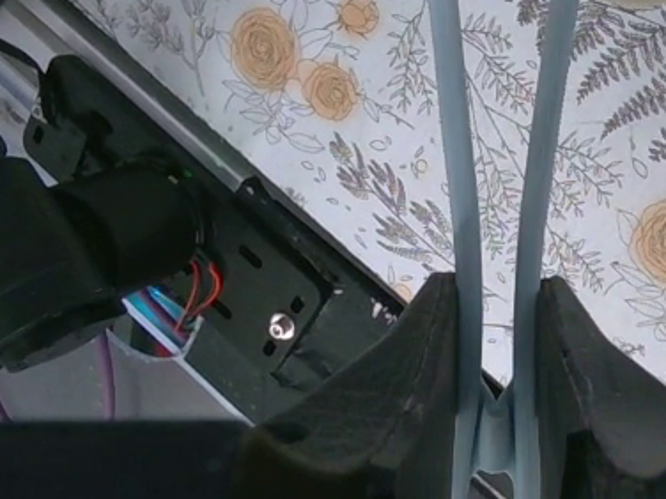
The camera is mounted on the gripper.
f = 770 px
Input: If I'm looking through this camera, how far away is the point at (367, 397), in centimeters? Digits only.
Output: 8.7
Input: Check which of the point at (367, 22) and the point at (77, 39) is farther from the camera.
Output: point at (77, 39)
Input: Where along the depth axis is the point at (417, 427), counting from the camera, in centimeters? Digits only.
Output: 7.6
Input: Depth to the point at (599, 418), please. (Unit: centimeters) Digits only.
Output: 7.4
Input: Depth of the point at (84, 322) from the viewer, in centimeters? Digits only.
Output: 34.3
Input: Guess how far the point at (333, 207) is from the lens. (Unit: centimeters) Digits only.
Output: 38.8
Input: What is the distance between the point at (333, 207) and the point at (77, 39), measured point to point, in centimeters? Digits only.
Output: 17.3
